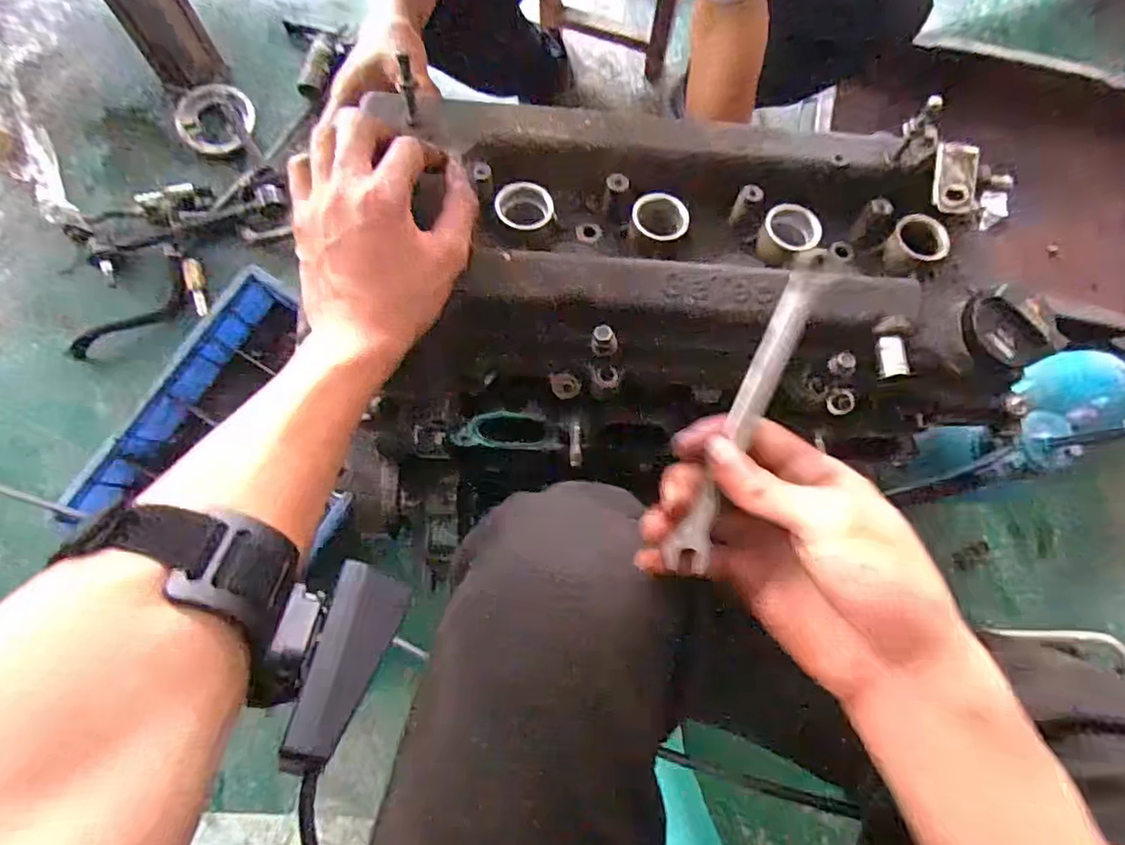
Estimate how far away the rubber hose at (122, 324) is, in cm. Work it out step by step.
Edges: (73, 358), (182, 259)
Actual span parallel to the image plane ~ 22.5 cm
Span in the image = sqrt((182 - 73)**2 + (358 - 259)**2) = 147 px
Focal length ~ 610 px
Distance from the camera = focal length * actual span / span in the image = 610 * 22.5 / 147 = 93.4 cm
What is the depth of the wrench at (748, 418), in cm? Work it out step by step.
Edges: (806, 269), (680, 569)
Actual span parallel to the image plane ~ 14.4 cm
Span in the image = sqrt((806 - 680)**2 + (569 - 269)**2) = 325 px
Distance from the camera = focal length * actual span / span in the image = 610 * 14.4 / 325 = 27.0 cm
